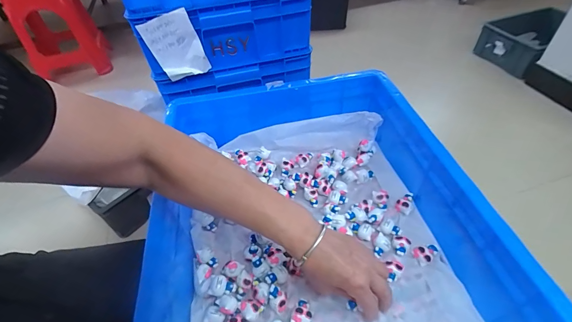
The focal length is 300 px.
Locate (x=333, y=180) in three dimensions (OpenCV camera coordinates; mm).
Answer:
(82, 34, 515)

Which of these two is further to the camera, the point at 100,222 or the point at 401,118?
the point at 100,222

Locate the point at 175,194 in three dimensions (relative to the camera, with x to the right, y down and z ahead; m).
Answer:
(-0.119, 0.036, 0.322)

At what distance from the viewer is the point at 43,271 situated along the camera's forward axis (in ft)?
1.337

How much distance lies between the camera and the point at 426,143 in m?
0.424

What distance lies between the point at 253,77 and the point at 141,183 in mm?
503

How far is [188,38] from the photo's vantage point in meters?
0.653

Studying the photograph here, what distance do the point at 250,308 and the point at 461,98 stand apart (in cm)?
190.7

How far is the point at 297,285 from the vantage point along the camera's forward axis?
16.36 inches

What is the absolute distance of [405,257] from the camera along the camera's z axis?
431 mm

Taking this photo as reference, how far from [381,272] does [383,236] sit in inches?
3.41

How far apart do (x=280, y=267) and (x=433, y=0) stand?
2.672 metres

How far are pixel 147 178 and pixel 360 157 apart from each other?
0.366 meters

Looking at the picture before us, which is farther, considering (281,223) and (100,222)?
(100,222)

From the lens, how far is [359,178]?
0.530 m

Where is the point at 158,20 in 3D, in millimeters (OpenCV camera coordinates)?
(-261, -288, 613)

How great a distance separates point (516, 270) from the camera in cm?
30.7

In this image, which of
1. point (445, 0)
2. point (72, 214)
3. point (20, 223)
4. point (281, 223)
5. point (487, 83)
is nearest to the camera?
point (281, 223)

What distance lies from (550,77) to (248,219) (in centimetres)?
166.4

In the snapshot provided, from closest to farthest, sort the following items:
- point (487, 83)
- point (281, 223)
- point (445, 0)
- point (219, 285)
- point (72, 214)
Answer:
point (281, 223) < point (219, 285) < point (72, 214) < point (487, 83) < point (445, 0)

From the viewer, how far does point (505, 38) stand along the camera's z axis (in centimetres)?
148.9

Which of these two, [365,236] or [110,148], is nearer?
[110,148]

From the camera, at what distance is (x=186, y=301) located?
401 millimetres
